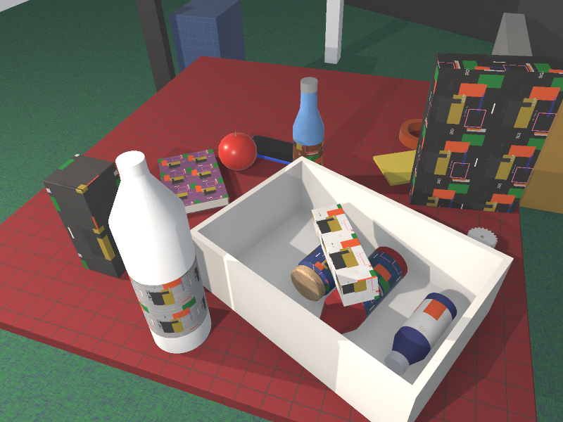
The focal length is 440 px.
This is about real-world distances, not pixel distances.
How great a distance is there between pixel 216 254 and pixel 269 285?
0.326 feet

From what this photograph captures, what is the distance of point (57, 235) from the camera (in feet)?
2.734

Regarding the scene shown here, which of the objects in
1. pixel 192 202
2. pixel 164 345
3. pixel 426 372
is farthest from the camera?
pixel 192 202

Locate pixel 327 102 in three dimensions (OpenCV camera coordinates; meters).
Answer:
(0.125, -0.296, 1.197)

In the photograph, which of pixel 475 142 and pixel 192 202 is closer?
pixel 475 142

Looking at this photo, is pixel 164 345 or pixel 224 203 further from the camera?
pixel 224 203

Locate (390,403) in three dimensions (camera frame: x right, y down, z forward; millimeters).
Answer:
(124, 218, 499)

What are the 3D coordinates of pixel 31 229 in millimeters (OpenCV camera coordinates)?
(-482, 36, 847)

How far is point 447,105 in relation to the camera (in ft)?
2.370

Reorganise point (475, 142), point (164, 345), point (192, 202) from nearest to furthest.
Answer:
point (164, 345), point (475, 142), point (192, 202)

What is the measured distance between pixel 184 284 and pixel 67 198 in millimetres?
239

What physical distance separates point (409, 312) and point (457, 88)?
362mm

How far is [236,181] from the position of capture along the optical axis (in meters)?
0.944

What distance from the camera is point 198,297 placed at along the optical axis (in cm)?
59.8

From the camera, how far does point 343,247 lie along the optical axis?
62.5 cm

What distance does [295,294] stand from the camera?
2.325ft

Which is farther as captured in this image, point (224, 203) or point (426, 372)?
point (224, 203)

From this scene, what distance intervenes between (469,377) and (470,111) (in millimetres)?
413

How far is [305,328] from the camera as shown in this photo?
0.553 meters

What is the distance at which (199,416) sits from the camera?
1.439m

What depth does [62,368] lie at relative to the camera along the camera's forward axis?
1.579m

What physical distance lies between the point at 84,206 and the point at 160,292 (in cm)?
20.0

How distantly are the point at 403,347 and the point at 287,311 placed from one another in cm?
16.6
